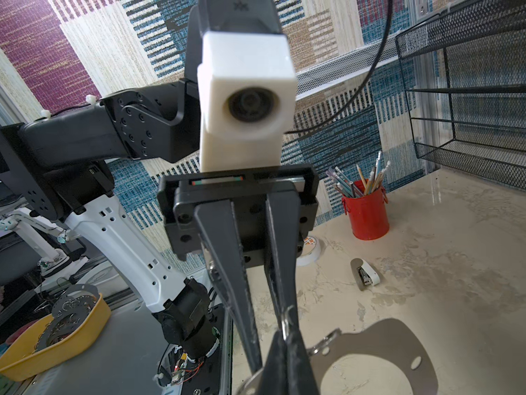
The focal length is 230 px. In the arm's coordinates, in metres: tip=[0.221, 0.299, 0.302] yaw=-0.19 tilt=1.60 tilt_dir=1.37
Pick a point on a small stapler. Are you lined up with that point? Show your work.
Small stapler: at (365, 271)
Spot straight below the gripper: below the image
Gap right in the image ~ 0.070 m
Gap up in the image ~ 0.314 m
Image right, in the arm's axes = (cos(yaw), sin(yaw)) = (cos(-0.19), sin(-0.19)) = (0.982, -0.189)
Image up, in the arm's axes = (-sin(yaw), cos(yaw)) = (0.189, 0.982)
Move = gap right * image right + gap up * image up = 0.070 * (0.982, -0.189) + 0.314 * (0.189, 0.982) = (0.128, 0.295) m
Target = tip + move = (0.221, 0.299) + (0.128, 0.295) = (0.349, 0.594) m
Distance to move = sqrt(0.128**2 + 0.295**2) = 0.322 m
Lined up (within 0.02 m)? 0.322 >= 0.02, so no
